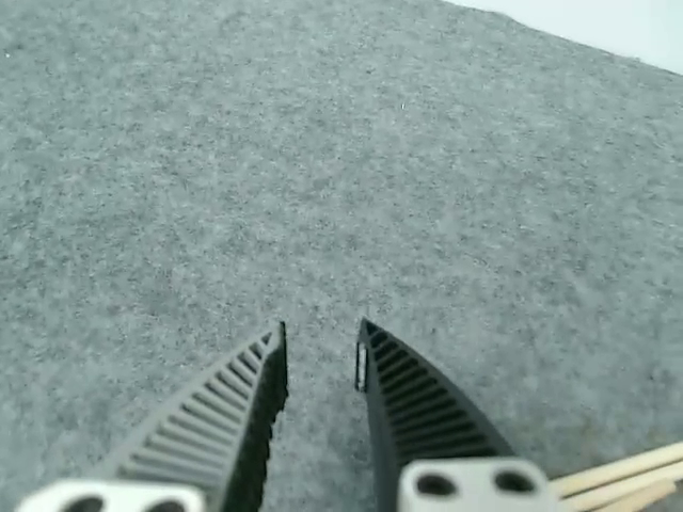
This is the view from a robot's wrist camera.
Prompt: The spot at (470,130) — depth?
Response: About 28.6 cm from the camera.

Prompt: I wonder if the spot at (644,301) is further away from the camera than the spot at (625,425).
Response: yep

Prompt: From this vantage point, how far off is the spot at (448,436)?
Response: 8.7 cm from the camera.

